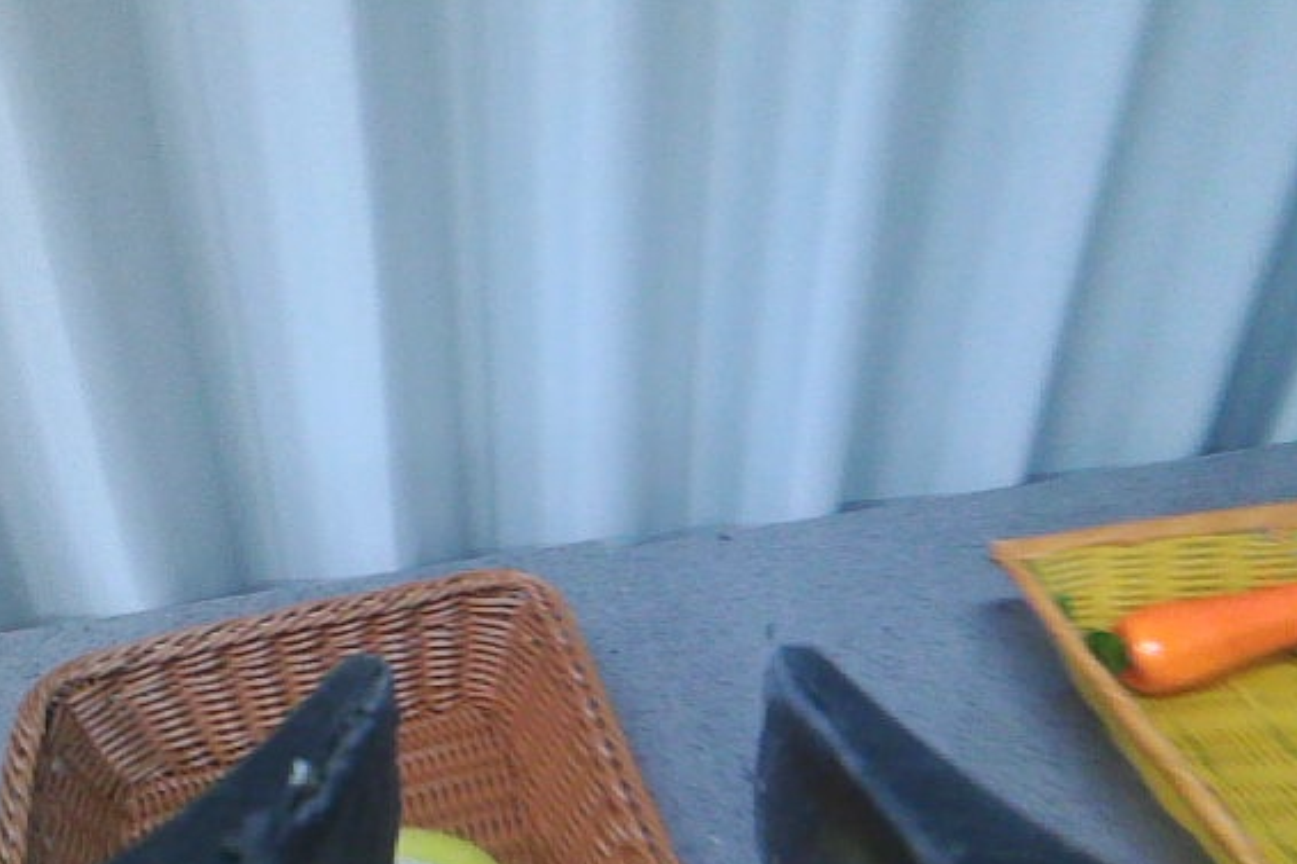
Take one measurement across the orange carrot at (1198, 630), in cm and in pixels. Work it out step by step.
True size: about 3.9 cm
Edges: (1192, 598), (1208, 682)
Apparent size = sqrt((1208 - 1192)^2 + (682 - 598)^2) = 86 px
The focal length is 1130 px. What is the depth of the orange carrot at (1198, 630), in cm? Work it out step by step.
Distance = focal length * true size / apparent size = 1130 * 3.9 / 86 = 51.2 cm
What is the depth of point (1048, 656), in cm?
58.4
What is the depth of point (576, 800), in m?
0.453
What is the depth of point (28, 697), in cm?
47.1
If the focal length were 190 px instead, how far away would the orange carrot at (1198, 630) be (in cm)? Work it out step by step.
Distance = focal length * true size / apparent size = 190 * 3.9 / 86 = 8.6 cm
